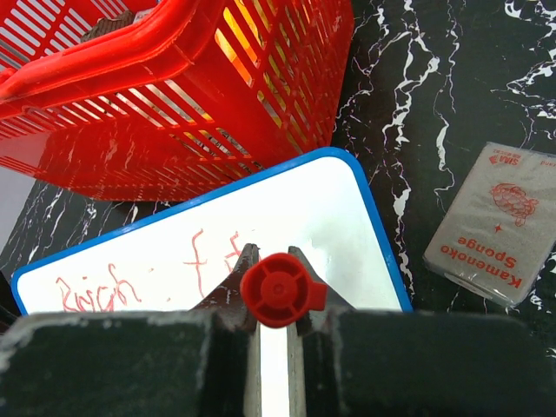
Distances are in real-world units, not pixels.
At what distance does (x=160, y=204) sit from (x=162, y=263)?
0.842 ft

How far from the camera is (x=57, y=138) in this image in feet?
0.962

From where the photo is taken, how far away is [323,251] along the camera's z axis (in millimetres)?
206

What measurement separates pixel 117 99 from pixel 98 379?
211mm

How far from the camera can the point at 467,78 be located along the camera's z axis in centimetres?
33.5

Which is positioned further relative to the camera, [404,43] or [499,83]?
[404,43]

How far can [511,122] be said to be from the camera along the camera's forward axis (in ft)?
0.978

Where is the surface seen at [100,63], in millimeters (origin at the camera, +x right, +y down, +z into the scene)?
(-86, -70, 159)

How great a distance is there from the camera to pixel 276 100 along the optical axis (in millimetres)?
252

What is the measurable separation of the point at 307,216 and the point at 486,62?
0.274 metres

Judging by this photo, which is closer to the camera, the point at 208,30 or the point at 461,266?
the point at 208,30

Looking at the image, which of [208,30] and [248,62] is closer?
[208,30]

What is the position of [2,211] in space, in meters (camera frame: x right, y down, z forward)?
(-0.553, -0.001, 0.665)

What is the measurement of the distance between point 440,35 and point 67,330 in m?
0.443

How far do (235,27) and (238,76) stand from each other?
0.033 meters

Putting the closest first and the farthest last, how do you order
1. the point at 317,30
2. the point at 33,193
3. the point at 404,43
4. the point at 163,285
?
the point at 163,285 → the point at 317,30 → the point at 404,43 → the point at 33,193

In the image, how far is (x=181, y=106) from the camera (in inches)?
8.01

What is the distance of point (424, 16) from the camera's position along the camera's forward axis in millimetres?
393

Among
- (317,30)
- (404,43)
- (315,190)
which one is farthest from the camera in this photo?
(404,43)

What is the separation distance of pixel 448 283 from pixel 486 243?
1.82 inches

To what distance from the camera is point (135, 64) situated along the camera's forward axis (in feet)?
0.500

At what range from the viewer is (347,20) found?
397mm

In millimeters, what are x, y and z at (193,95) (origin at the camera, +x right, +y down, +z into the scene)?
(-49, -64, 188)
